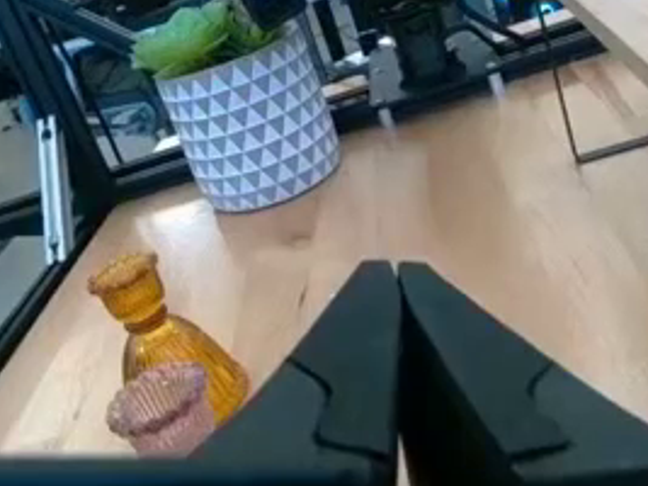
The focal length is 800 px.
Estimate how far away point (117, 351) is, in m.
0.518
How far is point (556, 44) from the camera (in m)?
0.730
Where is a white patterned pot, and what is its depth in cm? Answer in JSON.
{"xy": [246, 108], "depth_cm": 62.4}
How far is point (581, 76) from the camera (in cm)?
67.6
